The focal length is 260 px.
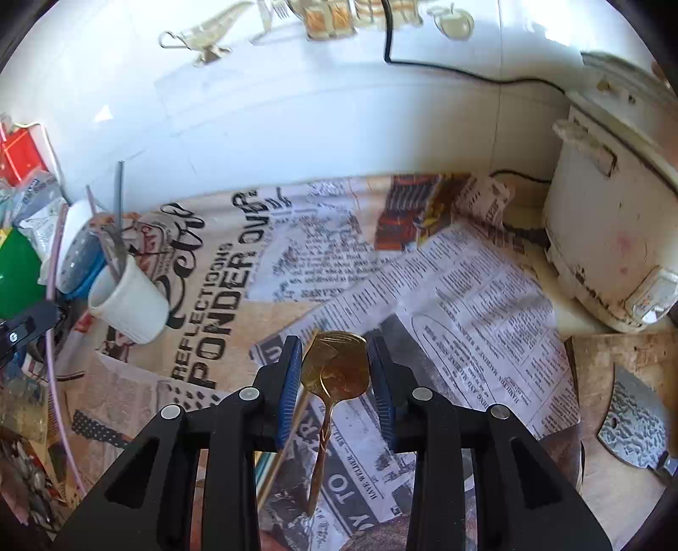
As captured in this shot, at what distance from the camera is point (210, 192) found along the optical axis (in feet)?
1.231

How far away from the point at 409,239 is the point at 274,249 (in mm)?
175

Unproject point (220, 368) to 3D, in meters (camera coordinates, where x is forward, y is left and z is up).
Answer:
(0.250, 0.119, -0.094)

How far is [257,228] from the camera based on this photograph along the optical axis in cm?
38.1

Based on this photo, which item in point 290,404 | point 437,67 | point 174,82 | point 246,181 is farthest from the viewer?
point 246,181

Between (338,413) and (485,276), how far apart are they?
0.215m

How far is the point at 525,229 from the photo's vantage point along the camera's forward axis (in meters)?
0.263

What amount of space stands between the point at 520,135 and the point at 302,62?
0.959 feet

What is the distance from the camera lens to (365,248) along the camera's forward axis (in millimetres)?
316

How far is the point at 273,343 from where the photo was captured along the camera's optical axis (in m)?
0.258

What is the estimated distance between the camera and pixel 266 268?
12.80 inches

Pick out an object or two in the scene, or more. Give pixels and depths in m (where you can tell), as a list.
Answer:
- gold spoon (337, 369): 0.119 m
- patterned cleaver blade (636, 423)

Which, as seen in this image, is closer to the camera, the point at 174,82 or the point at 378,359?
the point at 378,359

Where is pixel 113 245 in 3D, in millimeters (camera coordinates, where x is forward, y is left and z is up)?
(249, 282, 45)

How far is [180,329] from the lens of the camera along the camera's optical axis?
289 mm

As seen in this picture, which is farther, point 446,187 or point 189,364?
point 446,187

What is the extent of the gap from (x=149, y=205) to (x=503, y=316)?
0.580 m

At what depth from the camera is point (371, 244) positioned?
0.319 metres
